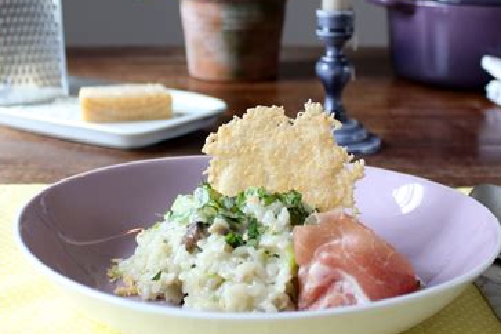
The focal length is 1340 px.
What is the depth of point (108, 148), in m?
1.12
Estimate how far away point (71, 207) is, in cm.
85.5
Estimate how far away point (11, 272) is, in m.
0.83
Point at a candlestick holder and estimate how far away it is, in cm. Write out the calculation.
Pixel: (340, 79)
Endpoints: (327, 10), (355, 152)
Span in pixels = sqrt((355 - 327)**2 + (152 - 10)**2) = 145 px
Actual span ~ 12.2 cm
Depth = focal length * actual span / span in pixels = 1340 * 12.2 / 145 = 112.7 cm
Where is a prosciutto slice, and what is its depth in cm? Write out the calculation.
Pixel: (347, 264)
Endpoints: (296, 250), (417, 283)
Span in pixels = sqrt((417 - 296)**2 + (283 - 250)**2) = 125 px
Actual span ~ 7.0 cm
Depth = focal length * actual span / span in pixels = 1340 * 7.0 / 125 = 75.0 cm
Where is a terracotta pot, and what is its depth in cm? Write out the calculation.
Pixel: (233, 32)
Endpoints: (187, 43), (283, 21)
Span in pixels = sqrt((283 - 187)**2 + (43 - 21)**2) = 98 px
Actual span ~ 10.4 cm
Depth = focal length * actual span / span in pixels = 1340 * 10.4 / 98 = 142.2 cm
